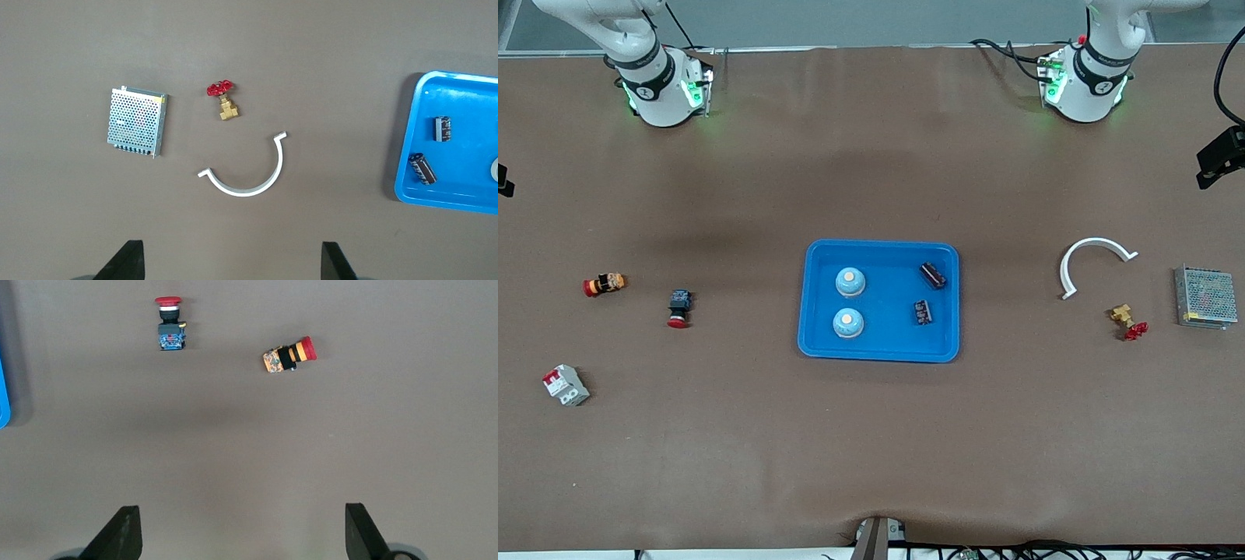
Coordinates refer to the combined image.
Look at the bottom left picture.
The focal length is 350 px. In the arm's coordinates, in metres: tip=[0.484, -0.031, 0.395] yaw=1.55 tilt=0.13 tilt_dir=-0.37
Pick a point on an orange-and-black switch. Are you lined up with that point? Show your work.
Orange-and-black switch: pixel (289, 355)
Going straight down, the gripper lands at: (267, 363)
Gap right in the picture ≈ 0.033 m
Gap up in the picture ≈ 0.013 m
Picture right, in the arm's axes = (cos(yaw), sin(yaw)) = (cos(1.55), sin(1.55)) = (0.021, 1.000)
Picture up, in the arm's axes = (-sin(yaw), cos(yaw)) = (-1.000, 0.021)
Move = gap right * picture right + gap up * picture up = 0.033 * (0.021, 1.000) + 0.013 * (-1.000, 0.021) = (-0.012, 0.033) m
Goal = tip + move = (0.484, -0.031) + (-0.012, 0.033) = (0.472, 0.002) m
Length of the move = sqrt((-0.012)^2 + 0.033^2) = 0.035 m
Lined up (within 0.02 m)? 0.035 >= 0.02, so no
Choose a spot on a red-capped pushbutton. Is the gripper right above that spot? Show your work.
Red-capped pushbutton: pixel (169, 322)
Going straight down, the gripper lands at: (267, 363)
Gap right in the picture ≈ -0.146 m
Gap up in the picture ≈ 0.063 m
Picture right, in the arm's axes = (cos(yaw), sin(yaw)) = (cos(1.55), sin(1.55)) = (0.021, 1.000)
Picture up, in the arm's axes = (-sin(yaw), cos(yaw)) = (-1.000, 0.021)
Move = gap right * picture right + gap up * picture up = -0.146 * (0.021, 1.000) + 0.063 * (-1.000, 0.021) = (-0.066, -0.145) m
Goal = tip + move = (0.484, -0.031) + (-0.066, -0.145) = (0.418, -0.176) m
Length of the move = sqrt((-0.066)^2 + (-0.145)^2) = 0.159 m
Lined up (within 0.02 m)? 0.159 >= 0.02, so no
